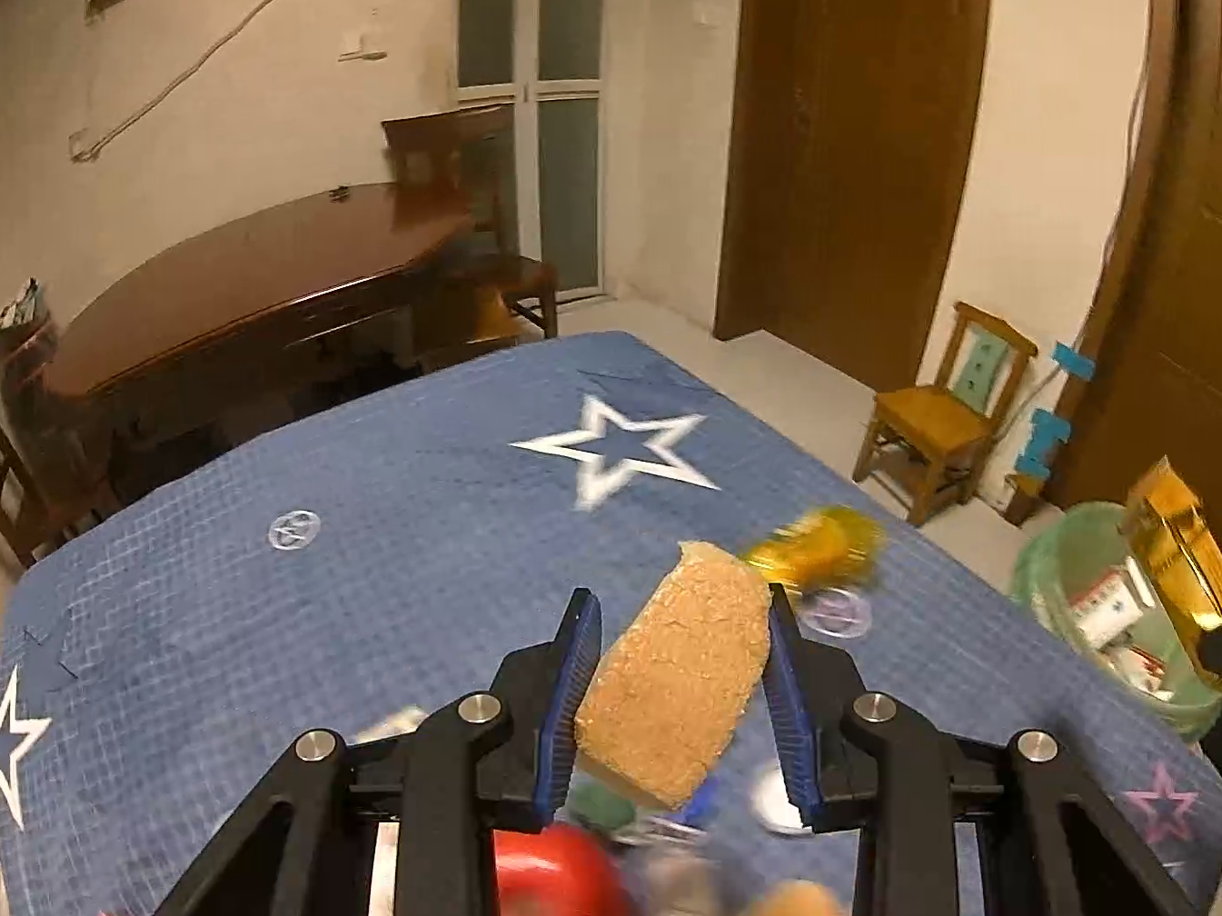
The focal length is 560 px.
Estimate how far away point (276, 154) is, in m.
1.260
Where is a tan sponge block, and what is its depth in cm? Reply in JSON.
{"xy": [679, 682], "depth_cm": 9.2}
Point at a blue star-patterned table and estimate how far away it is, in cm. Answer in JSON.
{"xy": [388, 550], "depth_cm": 35.5}
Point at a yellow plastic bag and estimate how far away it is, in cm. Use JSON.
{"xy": [819, 545], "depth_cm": 34.3}
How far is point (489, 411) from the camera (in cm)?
48.4
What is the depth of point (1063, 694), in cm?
28.7
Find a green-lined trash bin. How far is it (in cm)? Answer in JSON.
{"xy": [1056, 595], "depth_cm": 35.8}
